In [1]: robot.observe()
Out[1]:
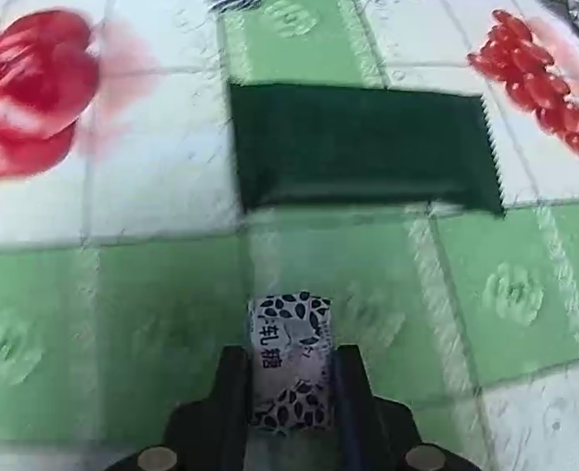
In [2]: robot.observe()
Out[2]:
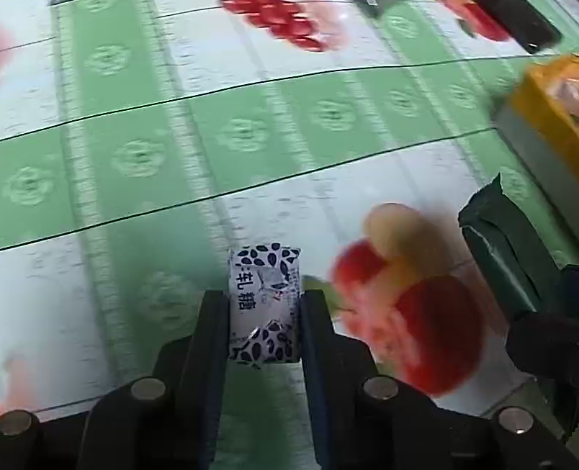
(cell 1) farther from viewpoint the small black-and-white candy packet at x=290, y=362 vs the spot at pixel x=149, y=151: the spot at pixel x=149, y=151
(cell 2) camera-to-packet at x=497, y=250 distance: 12.2 cm
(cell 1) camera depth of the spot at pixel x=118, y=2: 19.2 cm
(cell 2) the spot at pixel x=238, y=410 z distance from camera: 15.4 cm
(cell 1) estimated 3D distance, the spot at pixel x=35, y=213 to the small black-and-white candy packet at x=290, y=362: 9.0 cm
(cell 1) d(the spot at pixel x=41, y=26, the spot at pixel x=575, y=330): 23.4 cm
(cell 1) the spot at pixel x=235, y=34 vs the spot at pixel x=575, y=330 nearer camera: the spot at pixel x=575, y=330
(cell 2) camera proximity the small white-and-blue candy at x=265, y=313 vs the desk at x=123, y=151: the small white-and-blue candy
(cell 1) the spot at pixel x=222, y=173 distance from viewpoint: 15.9 cm
